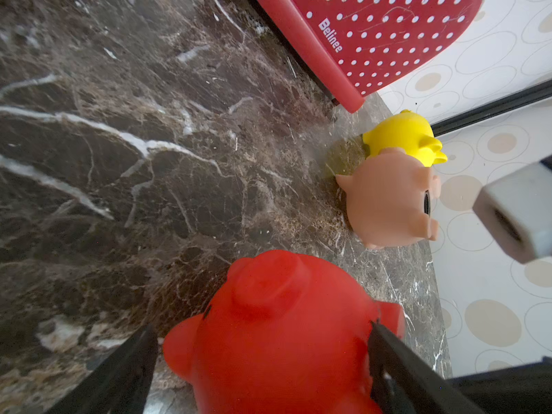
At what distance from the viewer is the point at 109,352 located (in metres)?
0.112

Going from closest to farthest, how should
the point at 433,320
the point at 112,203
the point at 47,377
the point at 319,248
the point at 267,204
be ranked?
1. the point at 47,377
2. the point at 112,203
3. the point at 267,204
4. the point at 319,248
5. the point at 433,320

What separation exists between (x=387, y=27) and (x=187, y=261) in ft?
1.054

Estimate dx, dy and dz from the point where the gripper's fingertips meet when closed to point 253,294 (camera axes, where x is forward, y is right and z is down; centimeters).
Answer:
(0.3, -0.4, -1.6)

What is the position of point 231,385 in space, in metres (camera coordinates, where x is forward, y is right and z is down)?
(0.085, -0.017, 0.062)

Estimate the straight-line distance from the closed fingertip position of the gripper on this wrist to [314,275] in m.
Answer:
0.035

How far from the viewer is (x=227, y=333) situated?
0.310 ft

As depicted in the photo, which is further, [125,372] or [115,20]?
[115,20]

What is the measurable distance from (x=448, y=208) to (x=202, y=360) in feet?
2.860

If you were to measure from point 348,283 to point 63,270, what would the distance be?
0.454 feet

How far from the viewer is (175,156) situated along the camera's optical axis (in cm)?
16.0

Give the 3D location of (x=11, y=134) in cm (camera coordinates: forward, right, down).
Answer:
(10.0, -12.4, -3.2)

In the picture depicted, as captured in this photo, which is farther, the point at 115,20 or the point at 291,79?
the point at 291,79

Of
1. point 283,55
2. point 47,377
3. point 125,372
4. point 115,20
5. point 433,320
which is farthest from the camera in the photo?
point 433,320

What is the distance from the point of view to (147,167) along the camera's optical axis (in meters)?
0.144

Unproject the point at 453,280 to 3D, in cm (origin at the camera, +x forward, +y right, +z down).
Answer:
(71.3, 51.3, 20.1)

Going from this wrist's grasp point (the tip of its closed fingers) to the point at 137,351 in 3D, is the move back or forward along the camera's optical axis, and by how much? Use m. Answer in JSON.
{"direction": "back", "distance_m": 0.017}

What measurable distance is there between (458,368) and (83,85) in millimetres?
939

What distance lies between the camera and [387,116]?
64.7cm

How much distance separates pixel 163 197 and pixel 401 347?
143 mm

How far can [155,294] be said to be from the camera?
0.134 meters

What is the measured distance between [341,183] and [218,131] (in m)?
0.199

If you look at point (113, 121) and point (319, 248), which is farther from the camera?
point (319, 248)

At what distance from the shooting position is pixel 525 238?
0.105m

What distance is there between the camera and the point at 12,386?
0.087 m

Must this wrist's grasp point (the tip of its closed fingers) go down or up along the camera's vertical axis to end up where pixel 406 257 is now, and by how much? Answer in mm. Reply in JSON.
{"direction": "down", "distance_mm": 52}

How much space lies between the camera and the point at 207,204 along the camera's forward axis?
0.172 meters
